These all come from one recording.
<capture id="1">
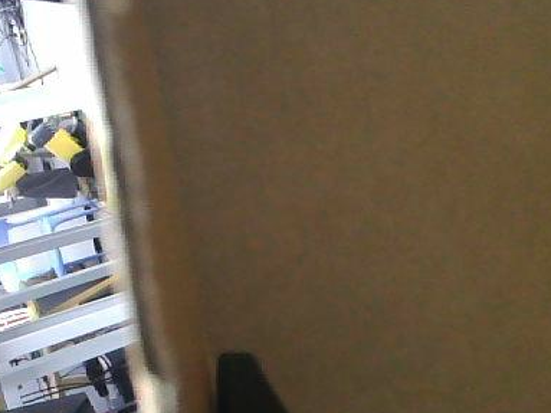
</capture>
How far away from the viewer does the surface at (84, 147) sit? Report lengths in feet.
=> ~11 ft
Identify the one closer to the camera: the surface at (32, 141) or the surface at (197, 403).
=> the surface at (197, 403)
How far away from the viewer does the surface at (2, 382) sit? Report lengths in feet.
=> ~6 ft
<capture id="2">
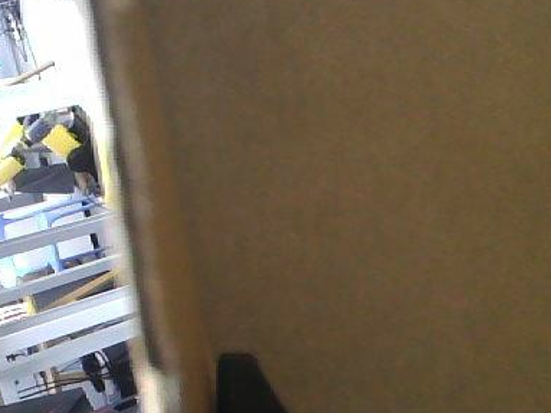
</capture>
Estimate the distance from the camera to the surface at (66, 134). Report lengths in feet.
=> ~11 ft
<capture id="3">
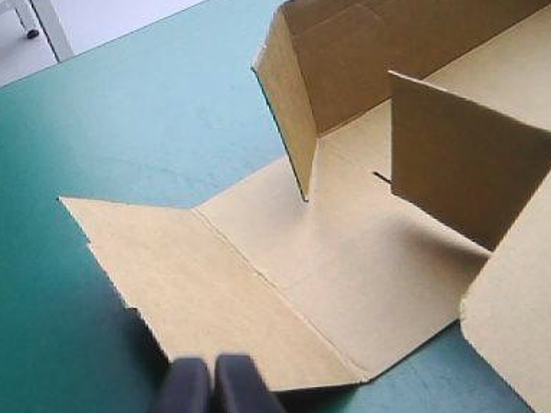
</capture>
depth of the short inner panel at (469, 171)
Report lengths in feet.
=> ~1 ft
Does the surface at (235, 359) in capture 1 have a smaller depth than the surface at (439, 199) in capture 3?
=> yes
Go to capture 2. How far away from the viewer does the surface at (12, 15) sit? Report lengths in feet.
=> ~15 ft
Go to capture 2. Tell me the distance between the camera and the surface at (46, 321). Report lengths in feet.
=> ~6 ft
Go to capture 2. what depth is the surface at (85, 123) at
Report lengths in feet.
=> ~11 ft
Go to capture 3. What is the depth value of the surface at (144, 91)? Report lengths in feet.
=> ~2 ft
